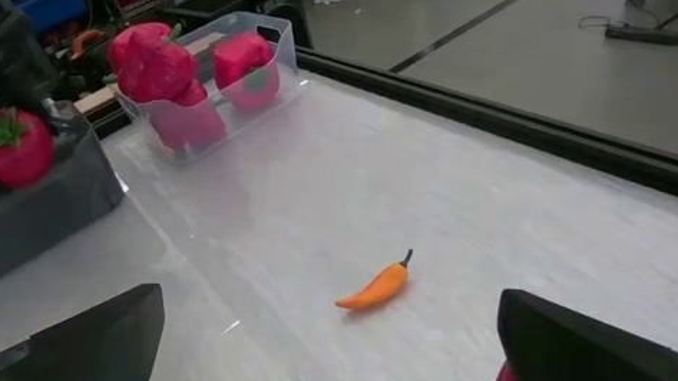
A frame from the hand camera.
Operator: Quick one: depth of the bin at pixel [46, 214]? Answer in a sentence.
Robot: That's 430 mm.
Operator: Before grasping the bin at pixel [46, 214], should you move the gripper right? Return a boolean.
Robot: False
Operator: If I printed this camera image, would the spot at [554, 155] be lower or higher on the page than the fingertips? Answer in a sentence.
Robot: In the camera image, the spot at [554, 155] appears higher than the fingertips.
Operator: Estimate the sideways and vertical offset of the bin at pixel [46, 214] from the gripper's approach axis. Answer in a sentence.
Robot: Move the gripper 238 mm to the left and 88 mm down.
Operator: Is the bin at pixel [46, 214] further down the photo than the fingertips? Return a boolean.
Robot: False.
